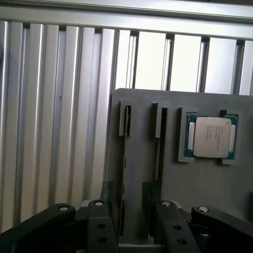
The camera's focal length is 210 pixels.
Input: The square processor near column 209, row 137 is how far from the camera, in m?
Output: 0.221
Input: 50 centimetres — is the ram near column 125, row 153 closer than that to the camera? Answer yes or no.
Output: Yes.
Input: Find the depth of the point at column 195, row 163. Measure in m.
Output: 0.236
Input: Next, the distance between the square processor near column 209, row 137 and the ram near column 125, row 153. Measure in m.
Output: 0.088
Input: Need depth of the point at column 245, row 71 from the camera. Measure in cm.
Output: 24.3
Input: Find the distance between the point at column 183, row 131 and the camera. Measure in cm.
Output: 22.2
